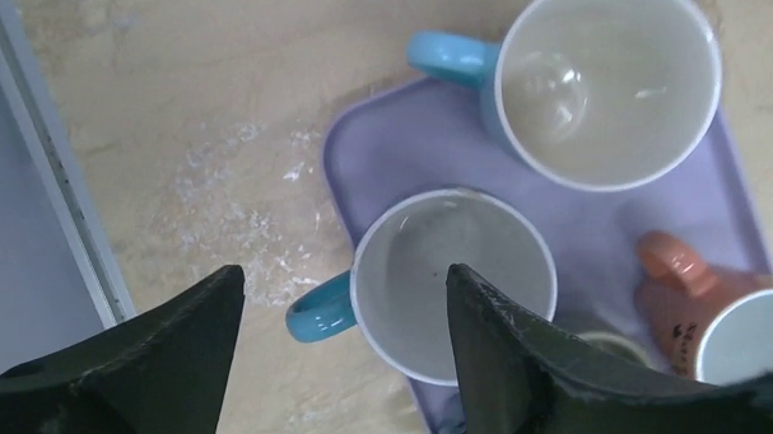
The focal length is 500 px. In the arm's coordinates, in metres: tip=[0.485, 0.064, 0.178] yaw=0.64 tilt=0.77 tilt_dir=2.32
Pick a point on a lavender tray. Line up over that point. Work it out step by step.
Lavender tray: pixel (414, 138)
Where the gripper would land: (363, 246)
Error right in the picture ≈ 0.019 m
Error up in the picture ≈ 0.047 m
Picture right, in the arm's axes = (cos(yaw), sin(yaw)) = (cos(0.64), sin(0.64)) = (0.802, 0.597)
Picture up, in the arm's axes = (-sin(yaw), cos(yaw)) = (-0.597, 0.802)
Move = error right × picture right + error up × picture up = 0.019 × (0.802, 0.597) + 0.047 × (-0.597, 0.802) = (-0.013, 0.049) m
New position = tip + move = (0.485, 0.064) + (-0.013, 0.049) = (0.472, 0.113) m
Length of the move = √((-0.013)² + 0.049²) = 0.051 m
Lined up before moving (within 0.02 m)? 0.051 ≥ 0.02, so no
